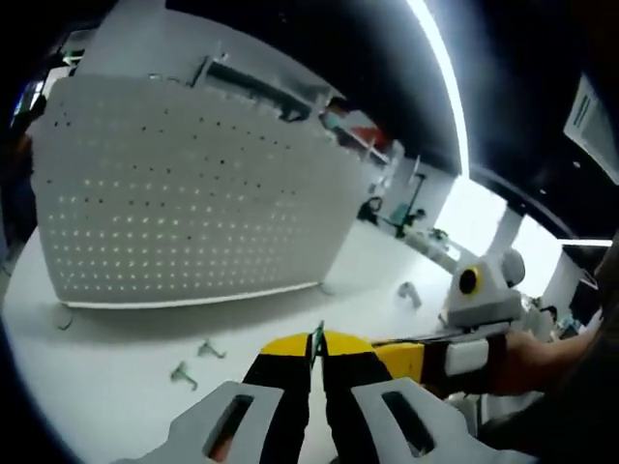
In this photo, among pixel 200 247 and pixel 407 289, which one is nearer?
pixel 200 247

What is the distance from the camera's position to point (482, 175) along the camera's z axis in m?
3.533

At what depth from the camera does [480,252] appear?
11.837 ft

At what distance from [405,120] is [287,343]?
4331mm

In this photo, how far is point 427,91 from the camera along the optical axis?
213.4 cm

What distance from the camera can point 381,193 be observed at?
4.673 meters

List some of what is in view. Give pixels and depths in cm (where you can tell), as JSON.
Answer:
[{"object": "mounting plate", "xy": [193, 193], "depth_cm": 26.3}, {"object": "white bench", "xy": [116, 386]}]

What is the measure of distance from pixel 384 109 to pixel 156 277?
4140 millimetres

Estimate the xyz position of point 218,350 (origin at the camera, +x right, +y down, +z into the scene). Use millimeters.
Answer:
(-162, 196, 287)

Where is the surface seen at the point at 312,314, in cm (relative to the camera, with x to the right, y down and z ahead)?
(0.2, 19.3, 48.3)

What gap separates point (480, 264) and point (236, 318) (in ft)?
1.350

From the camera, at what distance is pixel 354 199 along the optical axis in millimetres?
527

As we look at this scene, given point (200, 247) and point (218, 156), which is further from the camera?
point (200, 247)

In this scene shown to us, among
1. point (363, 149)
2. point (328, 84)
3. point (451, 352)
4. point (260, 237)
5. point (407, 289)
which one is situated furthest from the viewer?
point (363, 149)

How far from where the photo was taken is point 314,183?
1.340 ft

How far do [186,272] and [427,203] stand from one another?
515.2 cm

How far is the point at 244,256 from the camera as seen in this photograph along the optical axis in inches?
15.26

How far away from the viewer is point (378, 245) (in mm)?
1373
